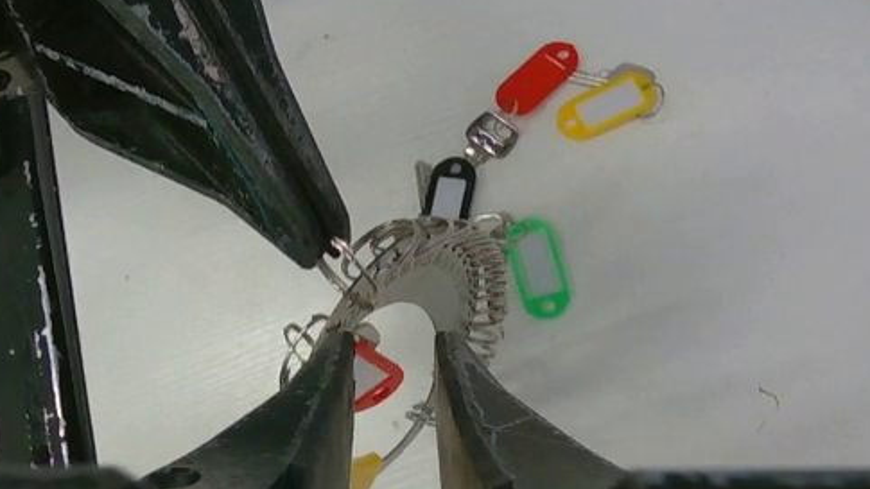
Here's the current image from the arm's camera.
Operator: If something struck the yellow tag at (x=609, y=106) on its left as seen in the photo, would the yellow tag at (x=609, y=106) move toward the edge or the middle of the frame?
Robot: The edge
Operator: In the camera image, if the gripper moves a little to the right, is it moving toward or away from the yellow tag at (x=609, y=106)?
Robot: Toward
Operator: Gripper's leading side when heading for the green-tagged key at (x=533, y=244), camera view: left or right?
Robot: Right
